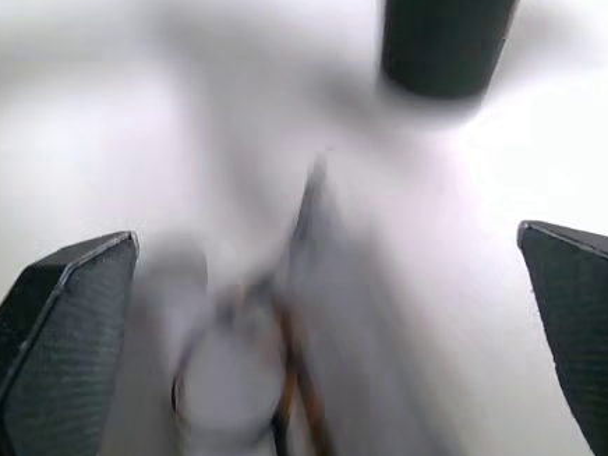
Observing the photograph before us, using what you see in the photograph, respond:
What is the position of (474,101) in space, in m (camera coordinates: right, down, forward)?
(0.093, -0.069, 0.303)

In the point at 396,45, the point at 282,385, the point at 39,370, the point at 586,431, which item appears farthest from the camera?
the point at 396,45

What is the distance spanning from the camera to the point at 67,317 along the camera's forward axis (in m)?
0.070

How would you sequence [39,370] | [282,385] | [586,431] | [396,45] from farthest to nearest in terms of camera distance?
[396,45] → [282,385] → [586,431] → [39,370]

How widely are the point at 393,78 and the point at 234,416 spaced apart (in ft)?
0.609

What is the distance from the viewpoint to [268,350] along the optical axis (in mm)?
212

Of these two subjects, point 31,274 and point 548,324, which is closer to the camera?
point 31,274

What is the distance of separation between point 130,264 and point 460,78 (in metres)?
0.229

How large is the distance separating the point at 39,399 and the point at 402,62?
0.826ft

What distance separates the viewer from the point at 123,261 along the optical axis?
95mm

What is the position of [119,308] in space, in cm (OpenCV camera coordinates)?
(-3.1, 1.4, 9.1)

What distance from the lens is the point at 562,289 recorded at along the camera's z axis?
90mm

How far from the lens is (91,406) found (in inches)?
3.02

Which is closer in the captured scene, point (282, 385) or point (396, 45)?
point (282, 385)

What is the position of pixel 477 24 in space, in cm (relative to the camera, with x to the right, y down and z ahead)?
(8.2, -9.7, 26.4)

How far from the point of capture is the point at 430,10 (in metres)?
0.254

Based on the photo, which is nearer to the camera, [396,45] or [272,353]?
[272,353]

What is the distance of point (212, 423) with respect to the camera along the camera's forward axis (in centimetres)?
19.3

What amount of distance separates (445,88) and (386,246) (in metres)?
0.093

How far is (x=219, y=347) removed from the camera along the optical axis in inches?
8.39

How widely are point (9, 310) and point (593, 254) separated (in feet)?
0.261

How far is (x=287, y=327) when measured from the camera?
220mm

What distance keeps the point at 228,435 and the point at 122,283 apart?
0.378 ft
